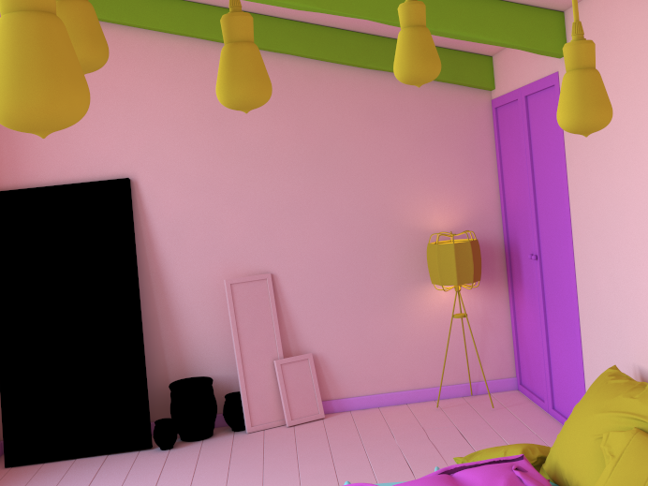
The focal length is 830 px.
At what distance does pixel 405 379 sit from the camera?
7.30 meters

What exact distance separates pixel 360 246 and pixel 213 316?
4.57ft

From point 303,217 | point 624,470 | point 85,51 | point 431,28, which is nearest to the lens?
point 85,51

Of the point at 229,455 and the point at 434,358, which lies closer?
the point at 229,455

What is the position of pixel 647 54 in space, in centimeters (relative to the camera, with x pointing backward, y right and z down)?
(-425, 168, -98)

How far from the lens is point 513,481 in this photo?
4.17 metres

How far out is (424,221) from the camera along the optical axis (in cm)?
723

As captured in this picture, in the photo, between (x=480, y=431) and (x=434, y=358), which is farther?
(x=434, y=358)

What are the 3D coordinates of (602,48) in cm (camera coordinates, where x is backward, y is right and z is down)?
(-479, 163, -114)

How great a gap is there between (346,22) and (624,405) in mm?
3907

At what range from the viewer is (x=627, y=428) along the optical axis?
3.98 meters

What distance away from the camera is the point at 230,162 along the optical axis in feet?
23.3

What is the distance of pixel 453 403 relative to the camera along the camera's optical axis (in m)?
7.15

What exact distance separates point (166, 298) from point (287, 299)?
3.39 ft

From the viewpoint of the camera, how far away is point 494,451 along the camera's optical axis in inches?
195

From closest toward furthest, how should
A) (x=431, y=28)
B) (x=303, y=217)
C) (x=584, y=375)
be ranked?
(x=431, y=28)
(x=584, y=375)
(x=303, y=217)

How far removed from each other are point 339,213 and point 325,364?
4.32ft

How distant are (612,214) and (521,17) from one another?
1424 millimetres

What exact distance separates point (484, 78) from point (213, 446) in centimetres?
379

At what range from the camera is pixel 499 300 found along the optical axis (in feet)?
24.0

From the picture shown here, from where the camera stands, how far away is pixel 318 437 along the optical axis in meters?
6.57

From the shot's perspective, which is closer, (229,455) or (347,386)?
(229,455)

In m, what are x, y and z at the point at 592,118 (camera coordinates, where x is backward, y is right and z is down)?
(-1.50, 0.49, -0.23)
